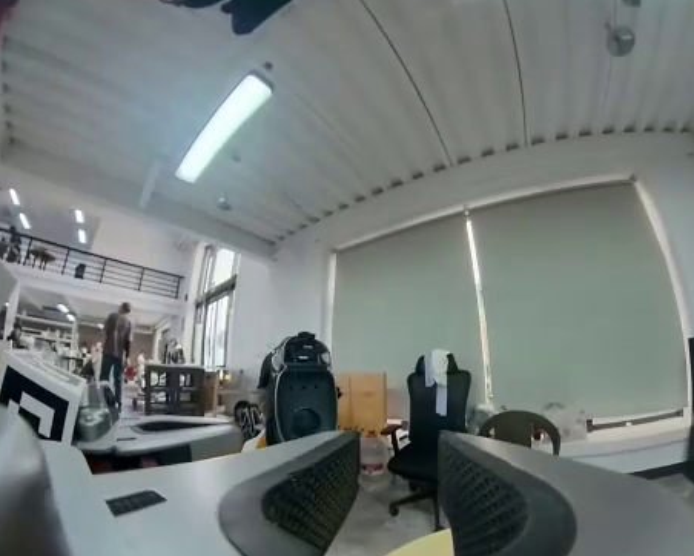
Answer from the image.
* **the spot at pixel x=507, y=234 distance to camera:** 80.4 in
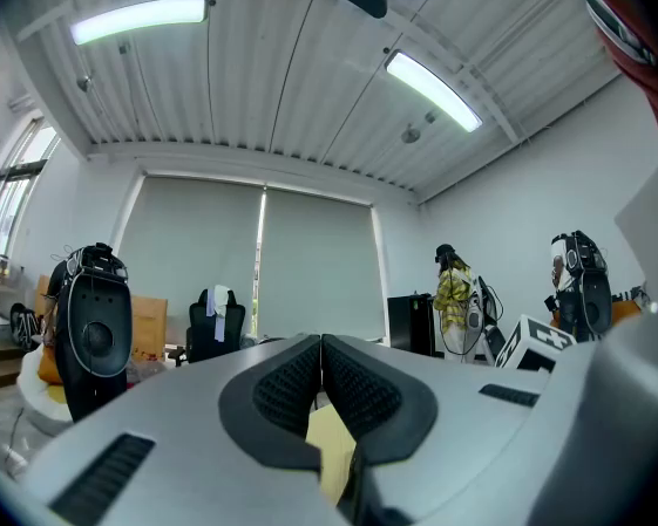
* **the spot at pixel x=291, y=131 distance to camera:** 74.8 in
